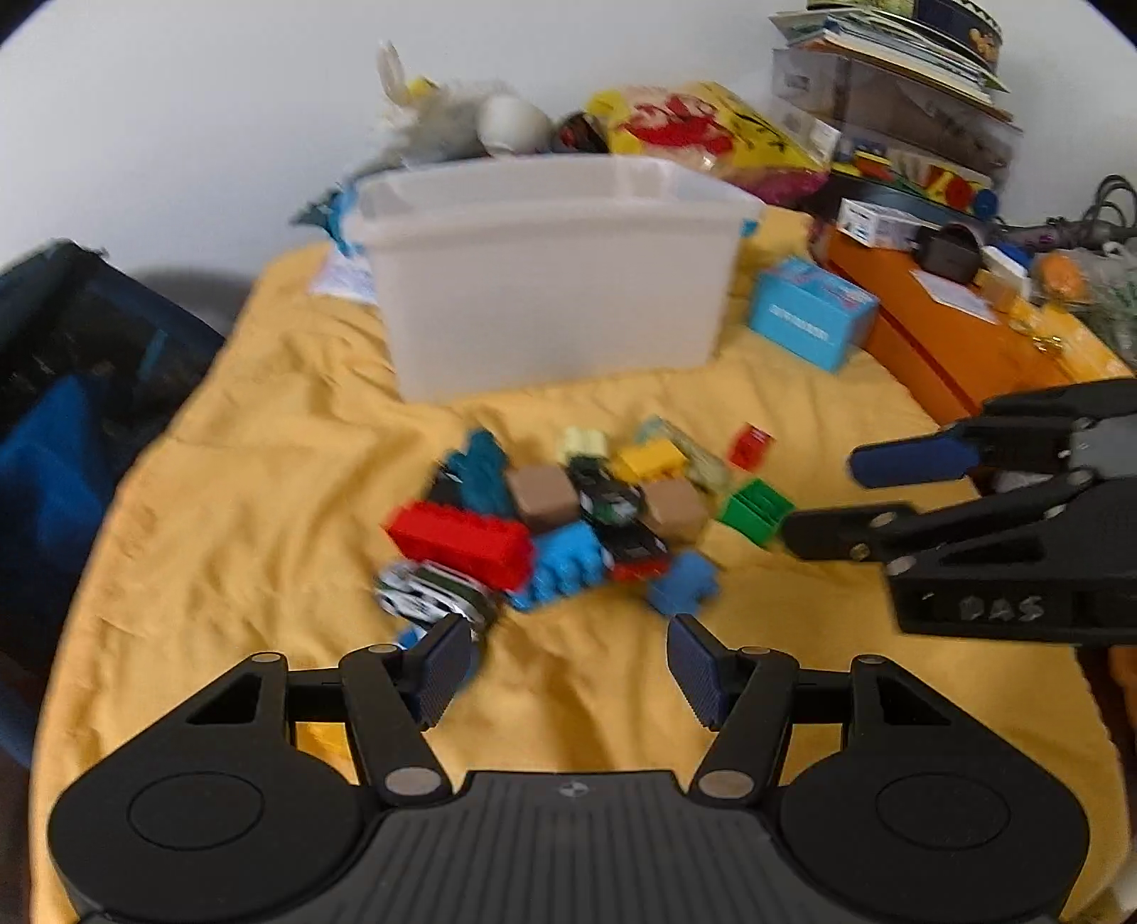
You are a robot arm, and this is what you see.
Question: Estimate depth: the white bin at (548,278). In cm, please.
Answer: It's roughly 30.7 cm from the lens.

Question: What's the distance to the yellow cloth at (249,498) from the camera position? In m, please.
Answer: It's 0.287 m away.

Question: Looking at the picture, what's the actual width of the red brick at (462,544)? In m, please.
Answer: Just about 0.028 m.

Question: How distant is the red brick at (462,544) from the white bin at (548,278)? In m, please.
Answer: ~0.180 m

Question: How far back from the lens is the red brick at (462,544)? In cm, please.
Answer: Looks like 22.7 cm.

